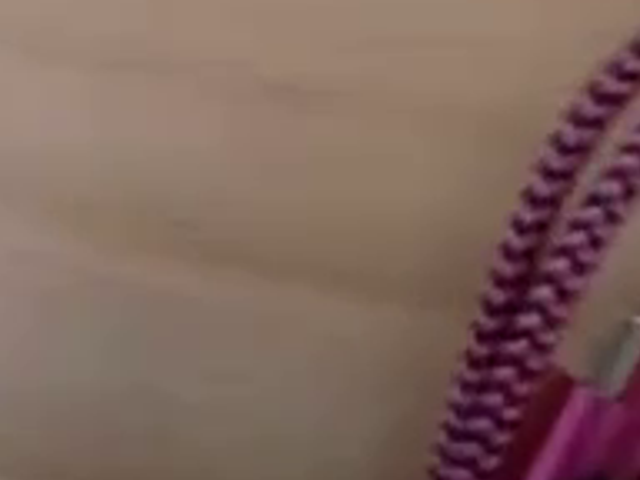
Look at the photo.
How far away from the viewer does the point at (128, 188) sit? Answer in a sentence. I'd say 10.6 cm.
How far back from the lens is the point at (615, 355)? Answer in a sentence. The camera is 10.3 cm from the point at (615, 355).
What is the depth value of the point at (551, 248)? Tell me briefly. Around 9.4 cm.
